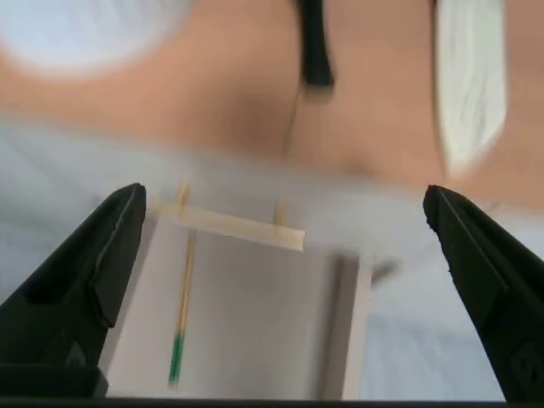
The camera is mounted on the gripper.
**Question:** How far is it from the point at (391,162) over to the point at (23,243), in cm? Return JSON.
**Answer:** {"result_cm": 104}

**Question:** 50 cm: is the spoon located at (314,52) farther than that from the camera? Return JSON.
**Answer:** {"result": false}

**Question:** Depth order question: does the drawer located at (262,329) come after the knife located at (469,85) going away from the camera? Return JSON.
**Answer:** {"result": true}

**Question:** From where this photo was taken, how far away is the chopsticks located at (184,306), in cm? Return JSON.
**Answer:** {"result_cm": 58}

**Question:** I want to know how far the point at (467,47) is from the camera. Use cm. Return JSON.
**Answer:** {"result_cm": 28}

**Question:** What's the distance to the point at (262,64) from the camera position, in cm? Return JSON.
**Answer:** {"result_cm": 27}

